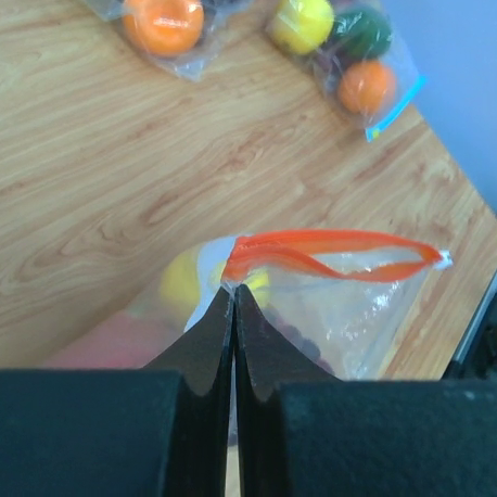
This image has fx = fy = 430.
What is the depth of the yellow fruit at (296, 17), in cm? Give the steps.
True span ≈ 7.2 cm
Endpoints: (277, 8), (328, 34)
Span in the image = √((328 − 277)² + (34 − 8)²) = 57 px
Depth = focal length × true span ÷ span in the image = 430 × 7.2 ÷ 57 = 54.3 cm
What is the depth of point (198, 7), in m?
0.446
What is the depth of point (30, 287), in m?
0.332
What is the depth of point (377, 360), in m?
0.475
